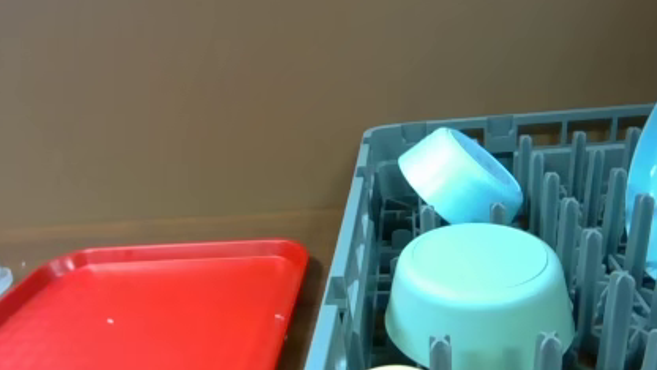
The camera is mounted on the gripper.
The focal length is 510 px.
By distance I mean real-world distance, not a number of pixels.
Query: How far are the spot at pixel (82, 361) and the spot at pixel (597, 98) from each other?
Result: Straight line: 557 millimeters.
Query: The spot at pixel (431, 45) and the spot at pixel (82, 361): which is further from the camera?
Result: The spot at pixel (431, 45) lies farther out.
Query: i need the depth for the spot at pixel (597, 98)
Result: Close to 543 millimeters.
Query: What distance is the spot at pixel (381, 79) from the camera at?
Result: Approximately 565 millimeters.
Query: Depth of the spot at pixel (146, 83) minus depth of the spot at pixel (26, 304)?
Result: Something like 94 millimeters.
